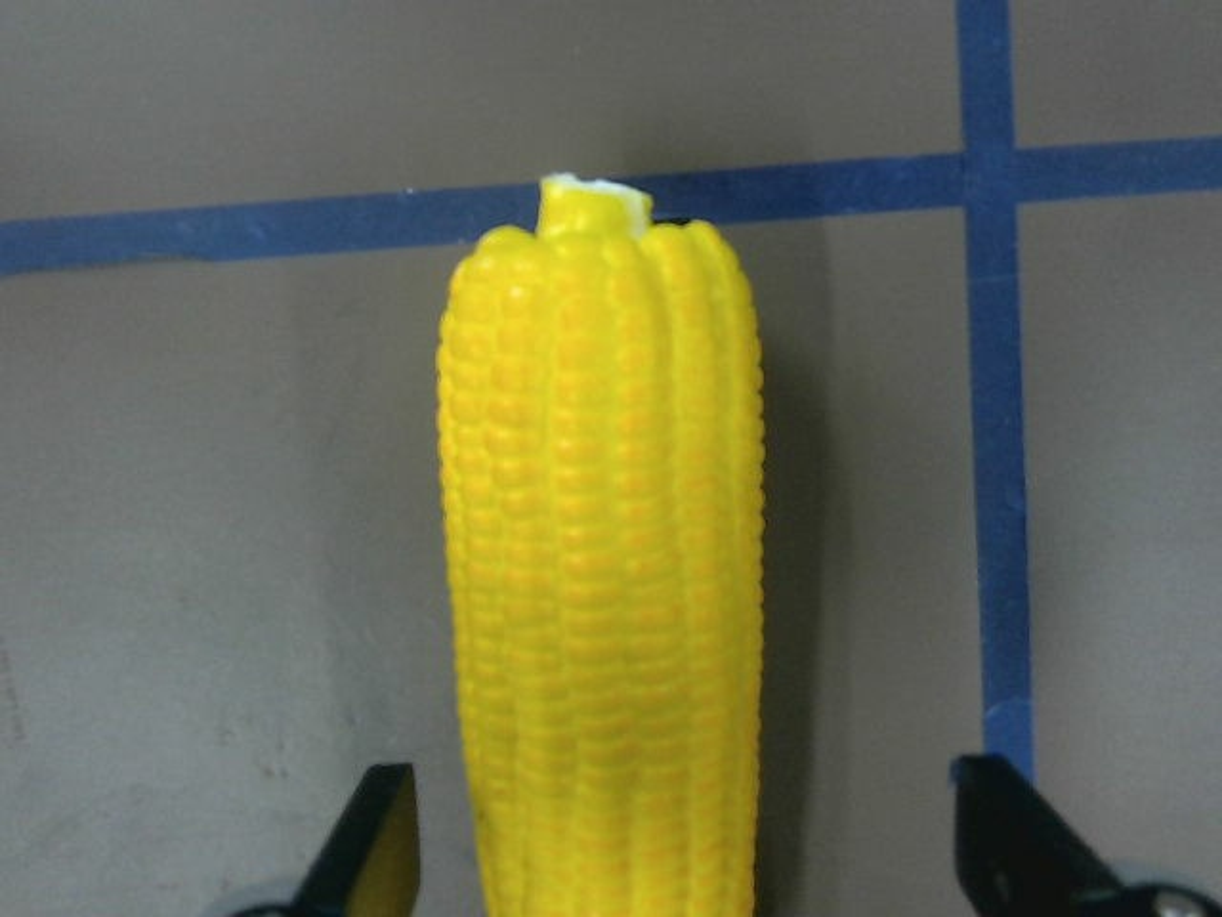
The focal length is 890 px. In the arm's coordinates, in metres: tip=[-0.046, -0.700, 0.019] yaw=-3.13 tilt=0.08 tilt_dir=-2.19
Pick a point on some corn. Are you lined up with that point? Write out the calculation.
Corn: pixel (600, 425)
Spot straight below the gripper: (680, 780)
Error right in the image ~ -0.014 m
Error up in the image ~ 0.065 m
Image right, in the arm's axes = (cos(yaw), sin(yaw)) = (cos(-3.13), sin(-3.13)) = (-1.000, -0.012)
Image up, in the arm's axes = (-sin(yaw), cos(yaw)) = (0.012, -1.000)
Move = error right * image right + error up * image up = -0.014 * (-1.000, -0.012) + 0.065 * (0.012, -1.000) = (0.015, -0.065) m
New position = tip + move = (-0.046, -0.700) + (0.015, -0.065) = (-0.031, -0.765) m
Length of the move = sqrt(0.015**2 + (-0.065)**2) = 0.067 m
Lined up (within 0.02 m)? 0.067 >= 0.02, so no
